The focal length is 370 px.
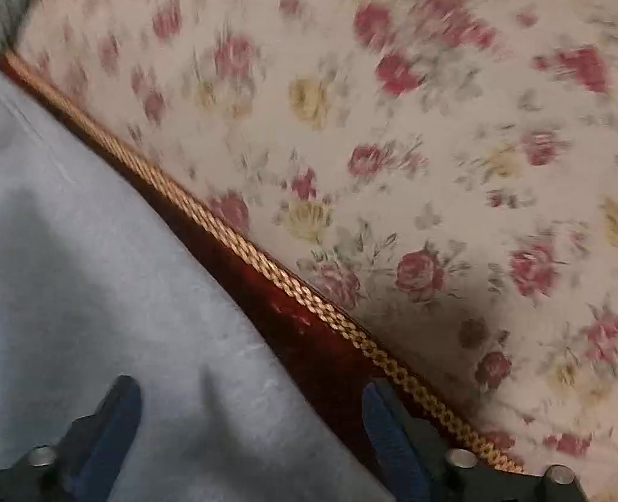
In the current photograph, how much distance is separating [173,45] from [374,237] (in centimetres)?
17.6

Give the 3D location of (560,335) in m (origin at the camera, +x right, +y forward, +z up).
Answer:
(0.138, 0.163, -0.040)

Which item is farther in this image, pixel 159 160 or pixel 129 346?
pixel 159 160

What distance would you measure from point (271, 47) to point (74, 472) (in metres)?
0.210

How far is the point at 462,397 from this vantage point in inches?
7.61

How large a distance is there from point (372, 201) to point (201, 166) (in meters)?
0.108

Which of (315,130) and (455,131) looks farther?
(315,130)

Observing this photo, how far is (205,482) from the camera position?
6.03 inches

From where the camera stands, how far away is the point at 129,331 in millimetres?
167

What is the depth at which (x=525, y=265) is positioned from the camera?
0.544 ft

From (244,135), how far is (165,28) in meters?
0.102

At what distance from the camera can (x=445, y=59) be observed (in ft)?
0.519

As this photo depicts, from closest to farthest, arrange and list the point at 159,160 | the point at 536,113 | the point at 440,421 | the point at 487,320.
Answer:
the point at 536,113
the point at 487,320
the point at 440,421
the point at 159,160

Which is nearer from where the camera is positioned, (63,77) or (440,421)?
(440,421)

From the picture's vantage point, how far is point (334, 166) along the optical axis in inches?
7.51

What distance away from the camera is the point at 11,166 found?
0.175 meters

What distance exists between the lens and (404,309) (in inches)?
7.69

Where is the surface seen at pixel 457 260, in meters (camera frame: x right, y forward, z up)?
(0.076, 0.178, -0.004)

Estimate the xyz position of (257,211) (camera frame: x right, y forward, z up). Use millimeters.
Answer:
(-29, 215, 23)

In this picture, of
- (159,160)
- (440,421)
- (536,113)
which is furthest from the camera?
(159,160)

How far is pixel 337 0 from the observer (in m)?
0.167

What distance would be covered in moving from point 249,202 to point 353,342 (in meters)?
0.101

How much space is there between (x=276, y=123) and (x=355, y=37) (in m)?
0.066
